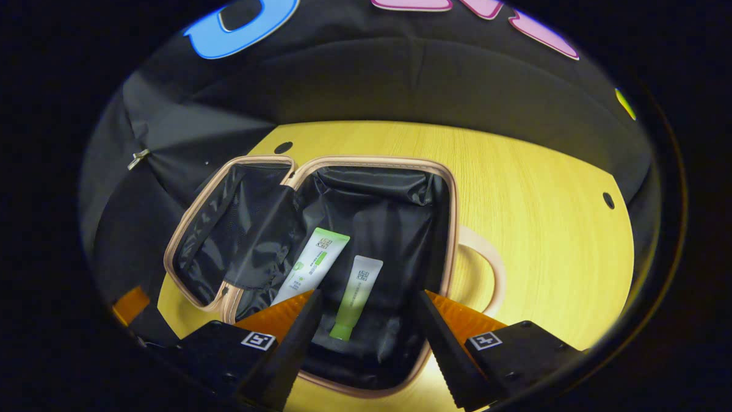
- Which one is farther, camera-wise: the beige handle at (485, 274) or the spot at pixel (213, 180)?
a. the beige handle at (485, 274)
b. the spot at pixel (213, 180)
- b
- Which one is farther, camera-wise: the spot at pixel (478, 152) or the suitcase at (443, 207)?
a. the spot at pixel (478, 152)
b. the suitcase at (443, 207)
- a
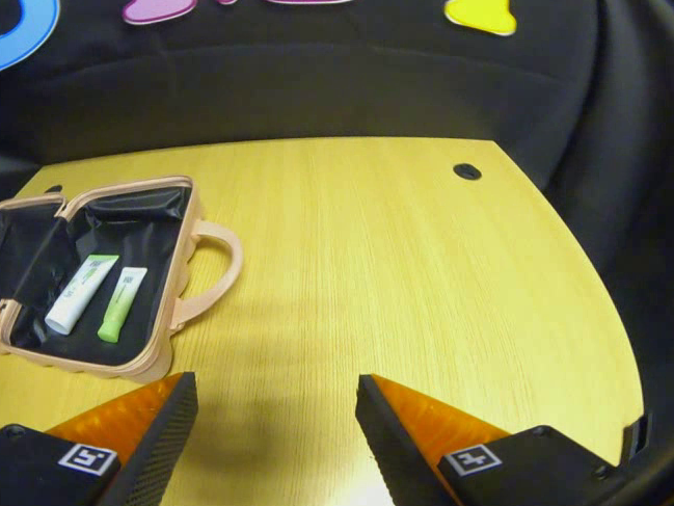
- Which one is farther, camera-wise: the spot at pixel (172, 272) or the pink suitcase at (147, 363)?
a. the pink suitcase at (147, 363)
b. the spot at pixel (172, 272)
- b
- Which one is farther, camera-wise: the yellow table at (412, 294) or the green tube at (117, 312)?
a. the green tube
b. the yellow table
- b
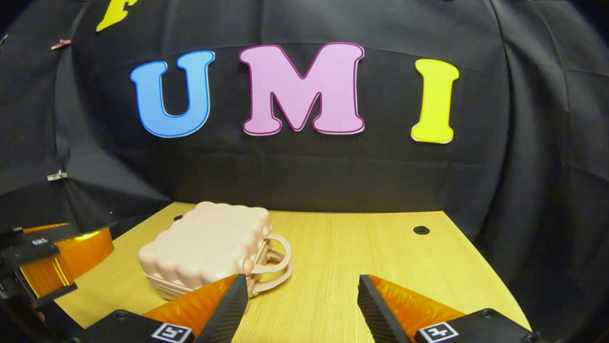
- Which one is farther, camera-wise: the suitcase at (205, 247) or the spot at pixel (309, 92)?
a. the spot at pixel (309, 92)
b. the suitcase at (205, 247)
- a
